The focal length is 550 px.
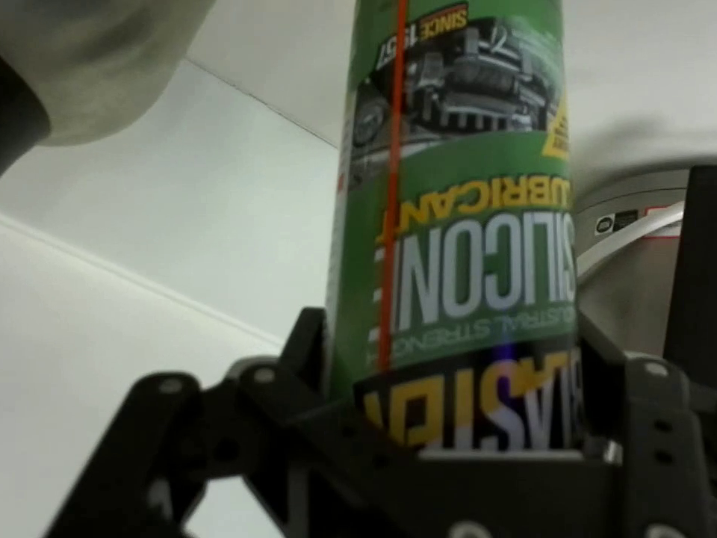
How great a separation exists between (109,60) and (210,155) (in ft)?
0.536

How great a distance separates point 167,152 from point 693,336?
12.52 inches

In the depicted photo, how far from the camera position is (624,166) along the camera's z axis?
0.346 meters

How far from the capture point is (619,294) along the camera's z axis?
12.68 inches

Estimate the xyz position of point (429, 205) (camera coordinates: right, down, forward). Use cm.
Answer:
(1.6, -1.4, 12.6)

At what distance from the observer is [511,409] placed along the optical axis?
110mm

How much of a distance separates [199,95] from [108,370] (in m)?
0.199

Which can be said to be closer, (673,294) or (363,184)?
(363,184)

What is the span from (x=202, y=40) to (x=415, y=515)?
1.166 feet

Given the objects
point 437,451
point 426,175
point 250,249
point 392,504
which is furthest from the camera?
point 250,249

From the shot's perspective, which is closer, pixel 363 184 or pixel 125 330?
pixel 363 184

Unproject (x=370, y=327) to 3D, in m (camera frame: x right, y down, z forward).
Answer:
(0.002, 0.013, 0.122)

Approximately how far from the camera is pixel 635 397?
0.108m

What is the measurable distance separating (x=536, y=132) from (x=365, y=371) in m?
0.071

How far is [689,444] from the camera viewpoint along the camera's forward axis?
0.093 metres

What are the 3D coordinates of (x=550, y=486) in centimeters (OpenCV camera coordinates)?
(3.1, 3.5, 9.0)

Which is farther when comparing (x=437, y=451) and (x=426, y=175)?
(x=426, y=175)

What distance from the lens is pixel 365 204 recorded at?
0.443ft

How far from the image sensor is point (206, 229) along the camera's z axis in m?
0.370

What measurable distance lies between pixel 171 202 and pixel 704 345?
12.08 inches

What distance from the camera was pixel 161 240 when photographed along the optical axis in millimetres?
354

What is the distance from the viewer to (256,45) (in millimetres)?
346

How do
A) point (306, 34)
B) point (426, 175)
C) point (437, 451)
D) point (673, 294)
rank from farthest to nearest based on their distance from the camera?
1. point (306, 34)
2. point (673, 294)
3. point (426, 175)
4. point (437, 451)
